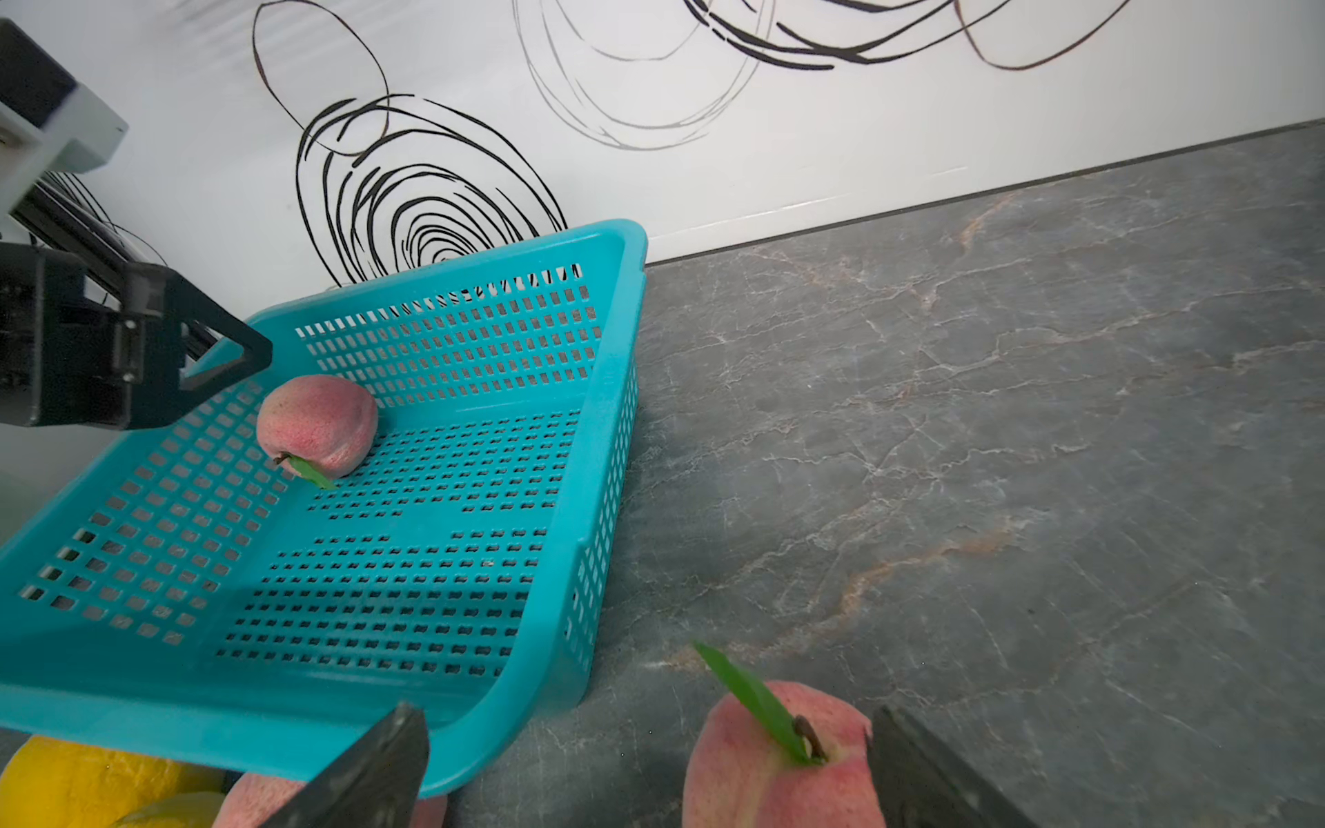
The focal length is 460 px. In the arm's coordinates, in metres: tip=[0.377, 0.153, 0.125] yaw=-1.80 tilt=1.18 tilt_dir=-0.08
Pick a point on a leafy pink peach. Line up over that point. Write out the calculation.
Leafy pink peach: at (781, 777)
Spot straight below the gripper: (720, 724)
Gap right in the image ≈ 0.016 m
Gap up in the image ≈ -0.013 m
Image right, in the arm's axes = (cos(yaw), sin(yaw)) = (cos(-1.80), sin(-1.80)) = (-0.227, -0.974)
Image up, in the arm's axes = (-sin(yaw), cos(yaw)) = (0.974, -0.227)
Move = gap right × image right + gap up × image up = 0.016 × (-0.227, -0.974) + (-0.013) × (0.974, -0.227) = (-0.016, -0.013) m
Target = tip + move = (0.377, 0.153) + (-0.016, -0.013) = (0.361, 0.140) m
Distance to move = √((-0.016)² + (-0.013)²) = 0.021 m
Already lined up (within 0.02 m)? 0.021 ≥ 0.02, so no
